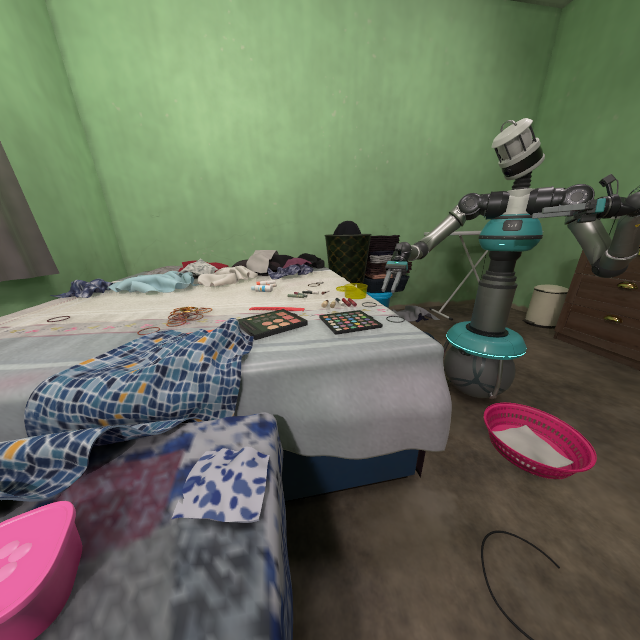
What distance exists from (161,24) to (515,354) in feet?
10.446

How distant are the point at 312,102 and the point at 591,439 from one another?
292.1 centimetres

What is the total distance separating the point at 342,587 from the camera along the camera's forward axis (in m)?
0.662

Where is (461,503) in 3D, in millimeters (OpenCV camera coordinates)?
(505, 655, 856)

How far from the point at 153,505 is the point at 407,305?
2908 mm

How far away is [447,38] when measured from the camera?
2089 mm

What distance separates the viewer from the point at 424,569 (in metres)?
0.693

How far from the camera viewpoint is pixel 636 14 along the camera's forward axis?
1.750m

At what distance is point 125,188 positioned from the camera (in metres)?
2.039

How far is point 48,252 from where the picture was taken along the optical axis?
1.399 metres

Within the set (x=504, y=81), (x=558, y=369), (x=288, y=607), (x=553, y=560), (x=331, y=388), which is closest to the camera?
(x=288, y=607)

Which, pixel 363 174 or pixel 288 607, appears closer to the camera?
pixel 288 607

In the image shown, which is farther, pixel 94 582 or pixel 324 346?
pixel 324 346

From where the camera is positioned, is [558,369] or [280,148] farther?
[280,148]

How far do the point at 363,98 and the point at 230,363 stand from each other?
2639 millimetres

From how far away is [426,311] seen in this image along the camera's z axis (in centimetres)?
258.1

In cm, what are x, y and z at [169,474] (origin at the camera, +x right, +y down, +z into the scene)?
(-26.9, 27.6, 42.9)

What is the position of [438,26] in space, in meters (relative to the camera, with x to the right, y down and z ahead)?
(1.012, -2.507, 2.049)

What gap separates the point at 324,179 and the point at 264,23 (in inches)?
44.99

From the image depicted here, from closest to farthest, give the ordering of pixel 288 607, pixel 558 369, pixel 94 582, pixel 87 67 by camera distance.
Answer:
1. pixel 94 582
2. pixel 288 607
3. pixel 558 369
4. pixel 87 67

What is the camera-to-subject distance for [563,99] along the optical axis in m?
2.214

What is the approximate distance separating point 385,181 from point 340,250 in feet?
3.060

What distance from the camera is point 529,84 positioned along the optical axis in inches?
91.80
